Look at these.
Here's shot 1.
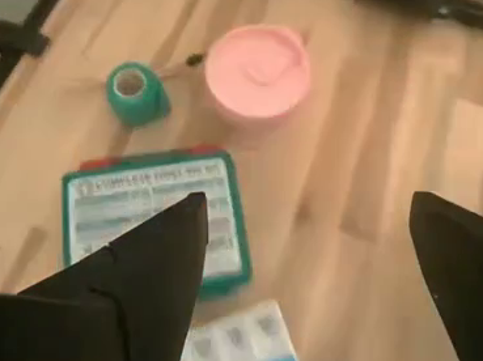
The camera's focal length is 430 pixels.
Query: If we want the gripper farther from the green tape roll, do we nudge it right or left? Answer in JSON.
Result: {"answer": "right"}
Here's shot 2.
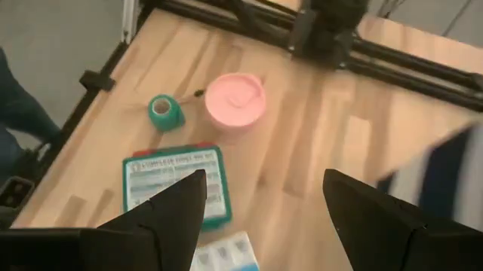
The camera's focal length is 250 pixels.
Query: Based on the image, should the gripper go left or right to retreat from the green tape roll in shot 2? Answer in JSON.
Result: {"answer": "right"}
